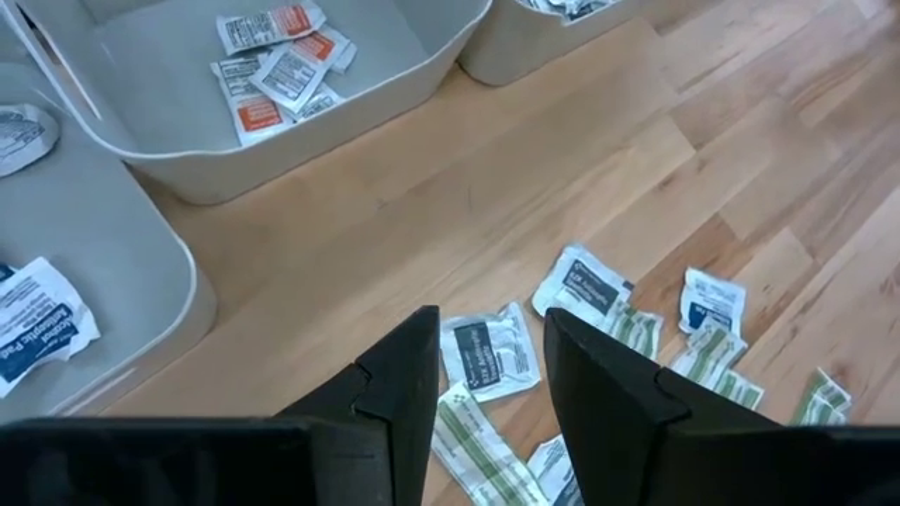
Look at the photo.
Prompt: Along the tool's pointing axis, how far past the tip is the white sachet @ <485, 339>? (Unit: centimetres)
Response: 13.7

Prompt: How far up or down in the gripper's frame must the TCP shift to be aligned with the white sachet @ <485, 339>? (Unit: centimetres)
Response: down by 8.1

